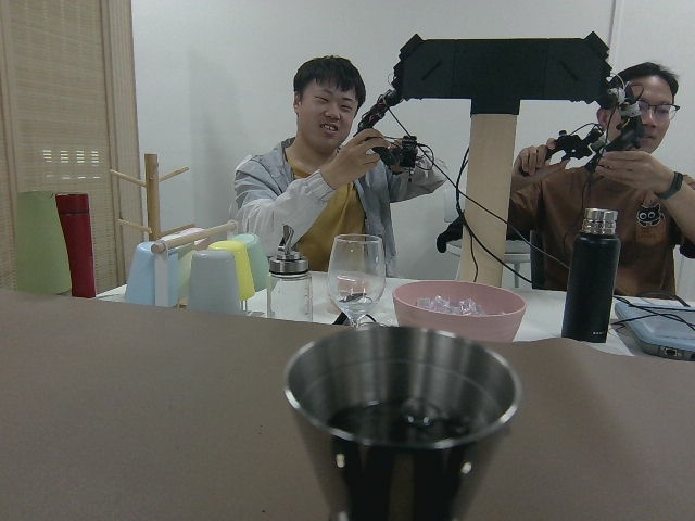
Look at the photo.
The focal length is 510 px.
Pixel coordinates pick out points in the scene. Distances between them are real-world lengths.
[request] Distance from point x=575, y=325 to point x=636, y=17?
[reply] distance from point x=636, y=17 to point x=575, y=325 is roughly 192.5 cm
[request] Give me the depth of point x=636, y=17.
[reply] Seen from the camera, point x=636, y=17 lies at a depth of 213.0 cm.
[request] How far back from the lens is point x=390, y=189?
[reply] Point x=390, y=189 lies at roughly 143.5 cm from the camera.
